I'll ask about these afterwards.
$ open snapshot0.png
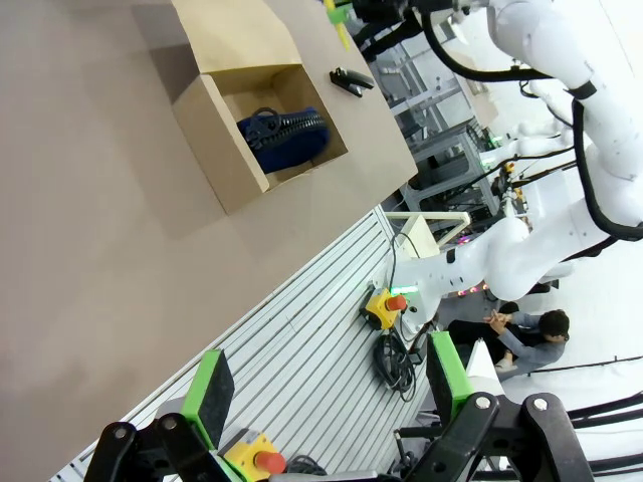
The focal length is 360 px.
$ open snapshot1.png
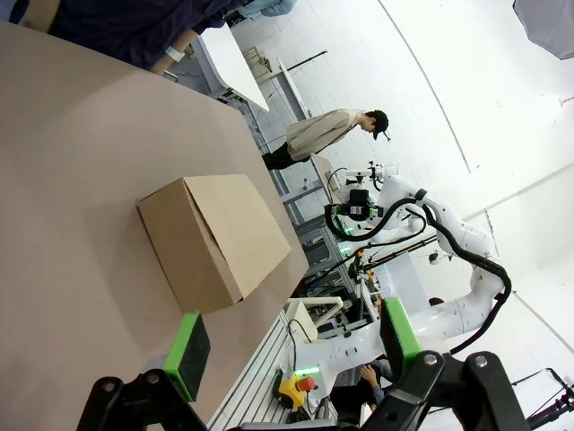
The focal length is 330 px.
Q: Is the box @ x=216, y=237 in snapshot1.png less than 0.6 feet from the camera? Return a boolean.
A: false
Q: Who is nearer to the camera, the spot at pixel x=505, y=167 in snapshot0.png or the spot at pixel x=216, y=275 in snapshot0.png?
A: the spot at pixel x=216, y=275 in snapshot0.png
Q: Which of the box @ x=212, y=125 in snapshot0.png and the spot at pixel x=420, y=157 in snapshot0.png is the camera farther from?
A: the spot at pixel x=420, y=157 in snapshot0.png
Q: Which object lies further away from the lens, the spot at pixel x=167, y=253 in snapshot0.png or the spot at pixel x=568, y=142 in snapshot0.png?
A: the spot at pixel x=568, y=142 in snapshot0.png
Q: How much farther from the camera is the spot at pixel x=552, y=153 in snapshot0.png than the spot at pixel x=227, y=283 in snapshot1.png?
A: 5.3 feet
